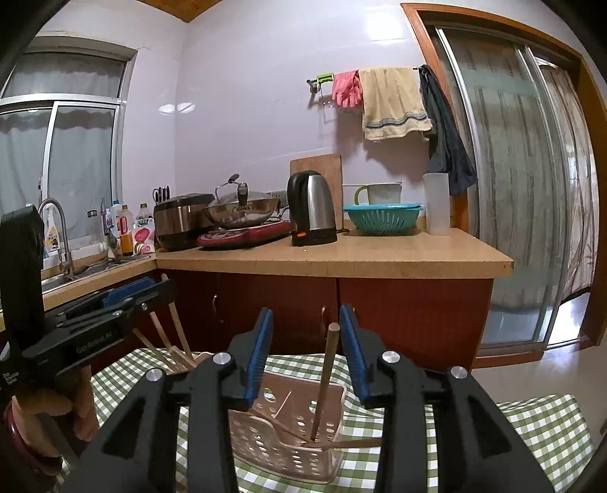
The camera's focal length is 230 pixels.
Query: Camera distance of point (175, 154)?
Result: 55.0 inches
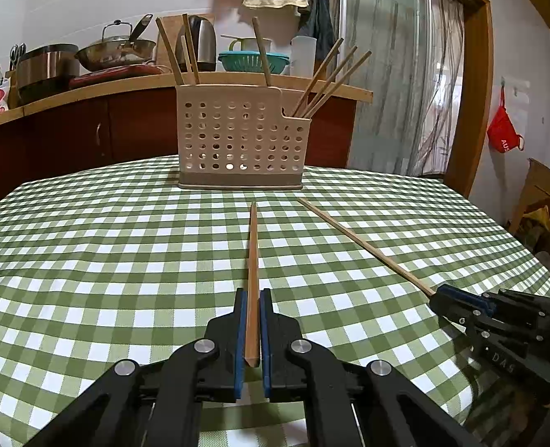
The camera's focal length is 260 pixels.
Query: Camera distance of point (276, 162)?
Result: 13.7 inches
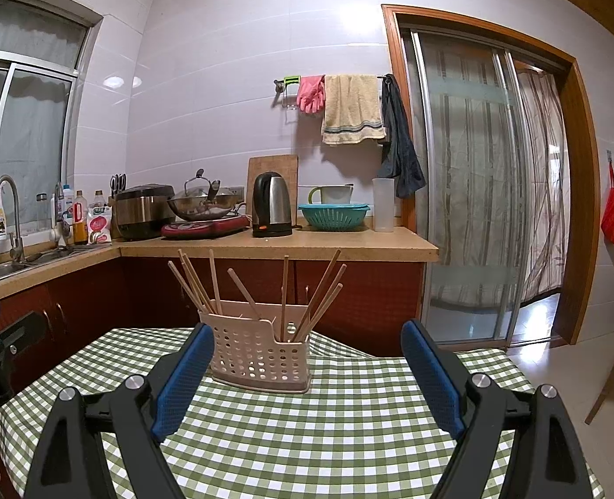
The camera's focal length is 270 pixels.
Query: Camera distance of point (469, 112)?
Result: 50.6 inches
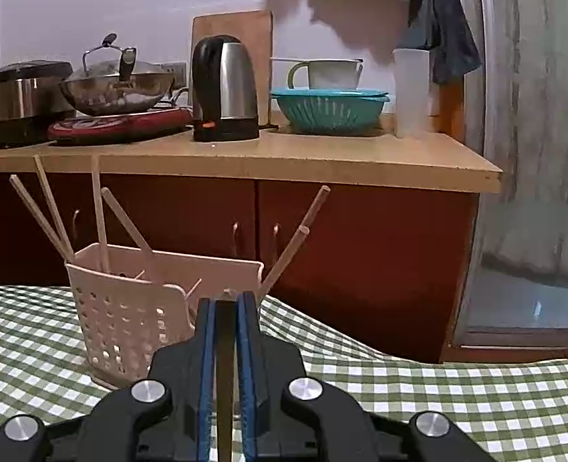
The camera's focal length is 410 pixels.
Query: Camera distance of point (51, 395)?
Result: 14.3 inches
